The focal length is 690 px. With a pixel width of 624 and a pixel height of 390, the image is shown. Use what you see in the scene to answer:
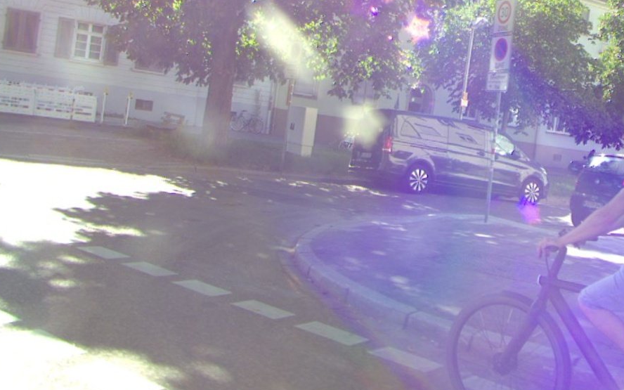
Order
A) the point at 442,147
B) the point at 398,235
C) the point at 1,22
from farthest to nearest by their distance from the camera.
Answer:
the point at 1,22, the point at 442,147, the point at 398,235

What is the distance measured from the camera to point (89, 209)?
9499 mm

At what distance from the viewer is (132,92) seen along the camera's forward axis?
1306 inches

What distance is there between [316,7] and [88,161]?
658cm

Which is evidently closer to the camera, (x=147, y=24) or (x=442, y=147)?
(x=442, y=147)

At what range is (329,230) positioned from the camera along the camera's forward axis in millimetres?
9793

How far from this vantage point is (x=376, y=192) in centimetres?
1538

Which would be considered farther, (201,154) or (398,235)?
(201,154)

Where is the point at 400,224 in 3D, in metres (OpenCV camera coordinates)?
(1.41, 0.45, 10.92)

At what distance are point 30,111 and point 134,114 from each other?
20.6 feet

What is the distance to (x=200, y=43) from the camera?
692 inches

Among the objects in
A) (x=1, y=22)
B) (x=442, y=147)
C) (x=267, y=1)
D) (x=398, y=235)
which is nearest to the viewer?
(x=398, y=235)

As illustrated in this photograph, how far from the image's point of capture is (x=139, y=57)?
63.3ft

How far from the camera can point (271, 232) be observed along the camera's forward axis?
359 inches

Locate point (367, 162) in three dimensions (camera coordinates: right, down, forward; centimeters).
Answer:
(133, -73, 1622)

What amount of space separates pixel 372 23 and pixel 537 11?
5979mm

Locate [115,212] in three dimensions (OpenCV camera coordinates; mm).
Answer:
(-2397, 186, 9397)

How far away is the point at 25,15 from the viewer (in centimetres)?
3124

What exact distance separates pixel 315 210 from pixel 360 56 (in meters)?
9.71

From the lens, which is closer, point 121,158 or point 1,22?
point 121,158

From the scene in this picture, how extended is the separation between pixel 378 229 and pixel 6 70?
25.7 m

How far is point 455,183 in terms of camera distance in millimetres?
16287

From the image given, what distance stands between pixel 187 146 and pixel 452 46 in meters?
11.0
